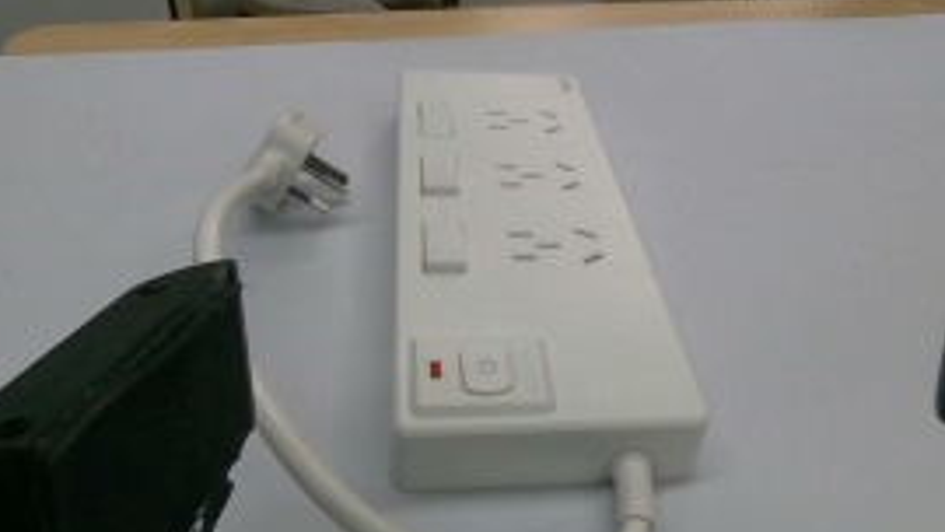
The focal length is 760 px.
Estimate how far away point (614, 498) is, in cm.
20.8
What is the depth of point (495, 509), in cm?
20.8
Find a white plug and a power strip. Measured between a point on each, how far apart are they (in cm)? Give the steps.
White plug: at (285, 152), depth ≈ 27.9 cm
Power strip: at (547, 386), depth ≈ 21.1 cm
Offset across the image ≈ 11.9 cm
Depth offset = 27.9 - 21.1 = 6.8 cm
Distance = √(offset across the image² + depth offset²) = √(11.9² + 6.8²) = 13.7 cm
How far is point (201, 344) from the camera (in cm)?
7.9
